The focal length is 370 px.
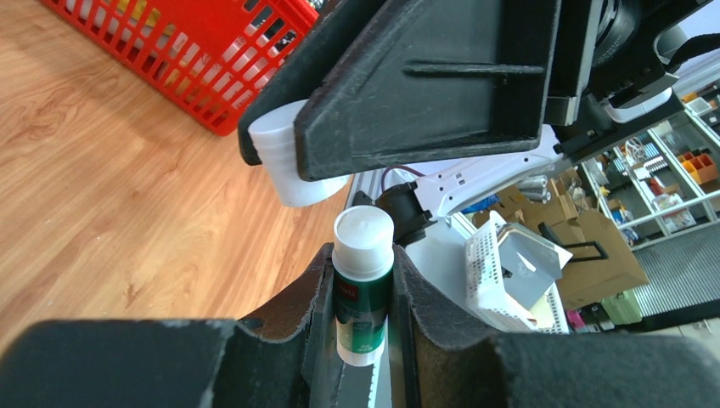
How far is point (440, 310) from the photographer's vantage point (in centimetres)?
8.3

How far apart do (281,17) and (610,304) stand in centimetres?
423.5

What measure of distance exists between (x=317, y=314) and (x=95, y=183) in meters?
0.396

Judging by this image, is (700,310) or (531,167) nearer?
(531,167)

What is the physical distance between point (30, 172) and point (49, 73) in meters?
0.123

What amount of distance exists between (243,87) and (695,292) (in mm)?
4496

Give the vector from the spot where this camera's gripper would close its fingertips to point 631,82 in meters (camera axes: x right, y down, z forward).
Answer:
(0.155, -0.090, 0.061)

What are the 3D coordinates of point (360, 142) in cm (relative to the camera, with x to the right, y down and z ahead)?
(-0.1, -1.5, 8.7)

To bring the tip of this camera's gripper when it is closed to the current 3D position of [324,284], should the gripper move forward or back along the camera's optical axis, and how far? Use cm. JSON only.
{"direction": "back", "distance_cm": 4.7}

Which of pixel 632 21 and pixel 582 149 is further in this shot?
pixel 582 149

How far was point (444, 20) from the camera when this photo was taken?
97 millimetres

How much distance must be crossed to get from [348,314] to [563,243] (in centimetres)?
302.3

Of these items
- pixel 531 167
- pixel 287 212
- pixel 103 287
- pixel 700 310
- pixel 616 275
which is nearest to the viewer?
pixel 103 287

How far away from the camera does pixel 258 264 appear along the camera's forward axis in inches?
18.54

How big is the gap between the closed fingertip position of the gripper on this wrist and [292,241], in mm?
398

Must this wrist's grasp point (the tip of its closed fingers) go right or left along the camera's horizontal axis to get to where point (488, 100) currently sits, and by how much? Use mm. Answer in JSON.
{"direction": "right", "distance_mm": 41}

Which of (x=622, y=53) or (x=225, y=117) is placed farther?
(x=225, y=117)

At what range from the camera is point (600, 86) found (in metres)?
0.222

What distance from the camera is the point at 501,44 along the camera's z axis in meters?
0.114

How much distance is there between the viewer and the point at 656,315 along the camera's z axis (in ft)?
11.379

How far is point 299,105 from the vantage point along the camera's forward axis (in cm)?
9.4

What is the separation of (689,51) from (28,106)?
54.0 centimetres

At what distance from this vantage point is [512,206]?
296.0 cm

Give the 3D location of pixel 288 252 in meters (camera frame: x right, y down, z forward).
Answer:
(-0.110, 0.062, 0.515)

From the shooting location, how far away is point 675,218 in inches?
151.44

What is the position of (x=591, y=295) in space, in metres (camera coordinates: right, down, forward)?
(1.794, 0.700, 2.907)

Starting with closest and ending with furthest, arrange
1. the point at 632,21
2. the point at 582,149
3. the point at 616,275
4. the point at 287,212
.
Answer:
the point at 632,21
the point at 582,149
the point at 287,212
the point at 616,275
